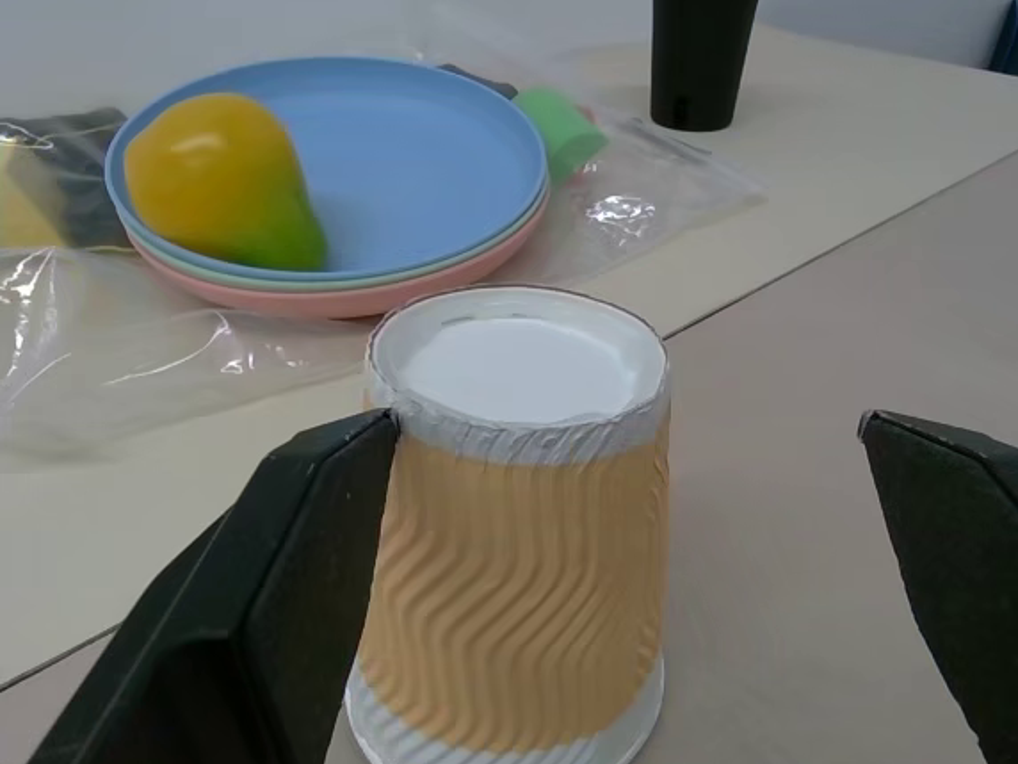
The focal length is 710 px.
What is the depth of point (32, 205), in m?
0.30
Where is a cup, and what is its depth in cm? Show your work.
Pixel: (705, 0)
Opposite edges: (654, 44), (746, 46)
Span in pixels = sqrt((746 - 654)**2 + (46 - 44)**2) = 92 px
True span ~ 6.4 cm
Distance from the camera = focal length * true span / span in pixels = 710 * 6.4 / 92 = 49.4 cm
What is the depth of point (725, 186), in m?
0.41
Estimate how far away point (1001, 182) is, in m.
0.44
